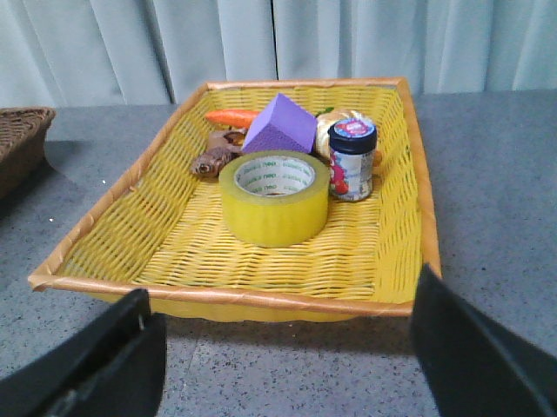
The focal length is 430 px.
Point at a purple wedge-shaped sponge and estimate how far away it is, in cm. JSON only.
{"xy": [280, 124], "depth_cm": 47.3}
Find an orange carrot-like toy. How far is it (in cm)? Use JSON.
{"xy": [232, 117], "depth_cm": 56.4}
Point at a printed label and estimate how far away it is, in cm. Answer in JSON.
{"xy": [352, 160], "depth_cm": 43.3}
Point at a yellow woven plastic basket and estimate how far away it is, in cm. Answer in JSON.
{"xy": [218, 300], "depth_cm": 28.9}
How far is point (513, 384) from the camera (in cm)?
6.9
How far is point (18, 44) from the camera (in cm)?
73.7
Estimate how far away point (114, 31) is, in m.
0.692
